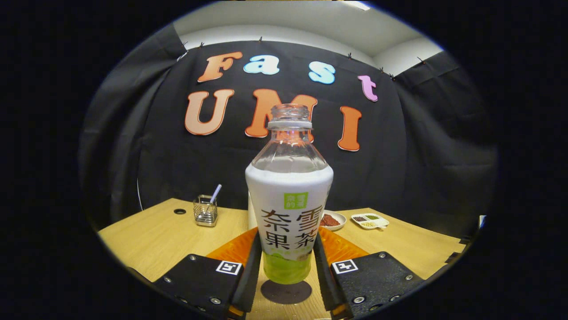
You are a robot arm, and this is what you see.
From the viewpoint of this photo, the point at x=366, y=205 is 0.795 meters away.
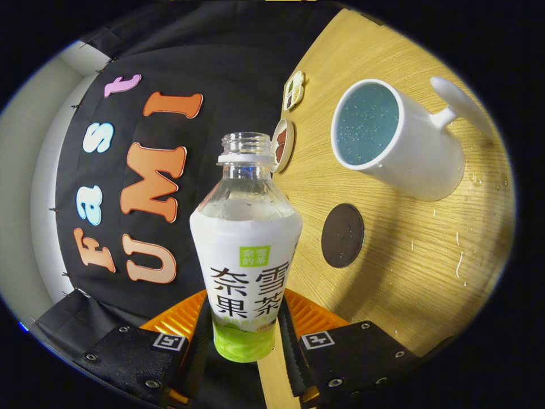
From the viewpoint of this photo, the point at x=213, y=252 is 0.079 meters away.
